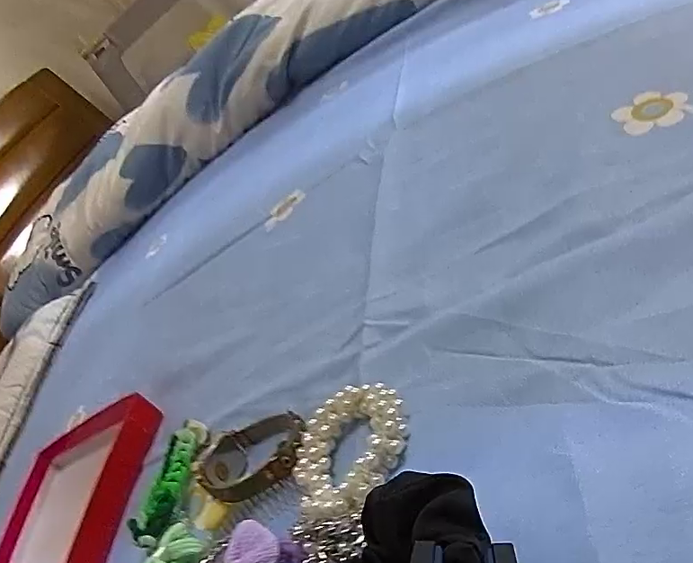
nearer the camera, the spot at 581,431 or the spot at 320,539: The spot at 581,431
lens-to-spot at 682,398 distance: 0.14 m
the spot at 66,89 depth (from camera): 1.66 m
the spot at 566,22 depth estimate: 0.45 m
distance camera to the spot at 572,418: 0.17 m
